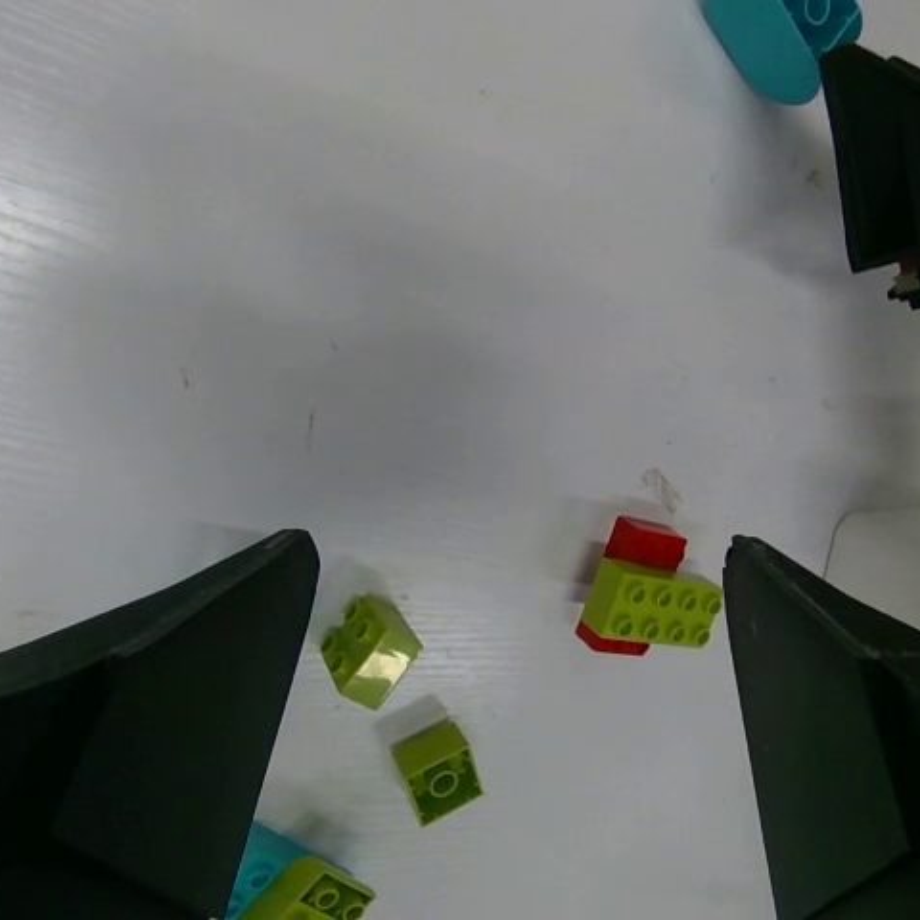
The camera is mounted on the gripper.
For a viewer looking at a mirror reflection of this photo, which item sits on the left-hand side, the red lego at (x=639, y=541) or the small green brick at (x=374, y=646)? the red lego
Reading the objects left to right like words in a sentence, does the small green brick at (x=374, y=646) come before or after the red lego at (x=639, y=541)? before
